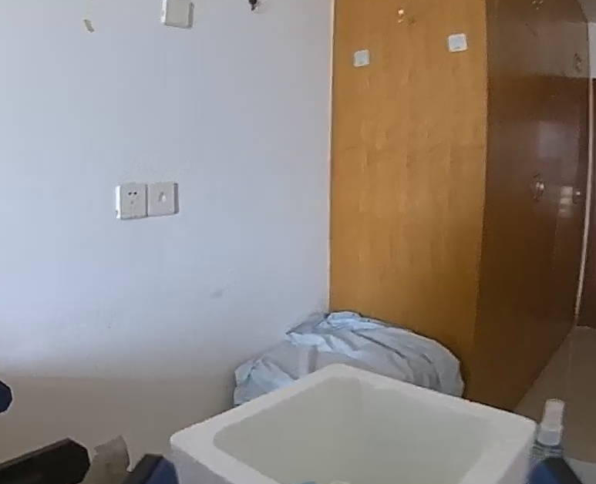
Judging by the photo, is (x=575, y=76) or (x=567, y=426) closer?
(x=567, y=426)

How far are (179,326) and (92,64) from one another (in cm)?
75.4

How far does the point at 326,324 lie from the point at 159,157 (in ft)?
2.798

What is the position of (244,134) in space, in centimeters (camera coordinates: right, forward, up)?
(-16.6, 143.0, 33.4)

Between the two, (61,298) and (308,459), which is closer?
(308,459)

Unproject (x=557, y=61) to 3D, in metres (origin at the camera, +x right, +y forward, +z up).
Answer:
(1.324, 2.123, 1.032)

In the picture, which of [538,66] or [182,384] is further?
[538,66]

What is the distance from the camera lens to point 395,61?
1.525 metres

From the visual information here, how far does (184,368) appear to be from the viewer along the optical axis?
131.7 centimetres

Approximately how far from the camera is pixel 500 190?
148.8 cm

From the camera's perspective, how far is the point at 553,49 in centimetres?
201.9

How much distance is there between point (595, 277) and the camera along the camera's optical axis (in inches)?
127.03

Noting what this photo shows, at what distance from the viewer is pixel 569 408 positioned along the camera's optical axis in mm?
2001

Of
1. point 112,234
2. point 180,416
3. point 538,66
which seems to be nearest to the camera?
point 112,234

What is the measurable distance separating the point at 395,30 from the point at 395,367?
3.713ft

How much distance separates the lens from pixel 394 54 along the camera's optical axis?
5.008 feet

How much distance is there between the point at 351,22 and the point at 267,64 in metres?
0.410

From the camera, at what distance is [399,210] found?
157.7 centimetres

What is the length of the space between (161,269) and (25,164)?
1.567 feet

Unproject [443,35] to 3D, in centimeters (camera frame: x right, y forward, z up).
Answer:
(44.8, 139.9, 69.8)

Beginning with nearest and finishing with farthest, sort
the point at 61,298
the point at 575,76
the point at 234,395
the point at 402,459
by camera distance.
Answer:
the point at 402,459, the point at 61,298, the point at 234,395, the point at 575,76

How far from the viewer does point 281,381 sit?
4.326 feet

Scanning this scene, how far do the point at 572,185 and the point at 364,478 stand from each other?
2.863 m
